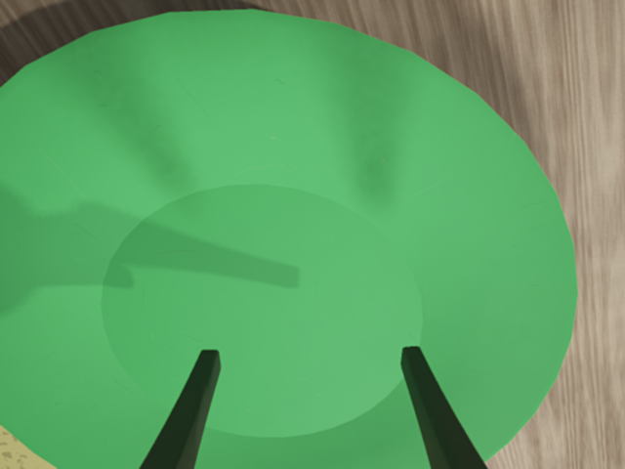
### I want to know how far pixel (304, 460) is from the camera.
20.1 centimetres from the camera.

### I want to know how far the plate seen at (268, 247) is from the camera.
14.6 centimetres from the camera.

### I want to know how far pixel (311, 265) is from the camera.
15.0 centimetres from the camera.

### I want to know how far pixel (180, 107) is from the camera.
11.3 centimetres from the camera.

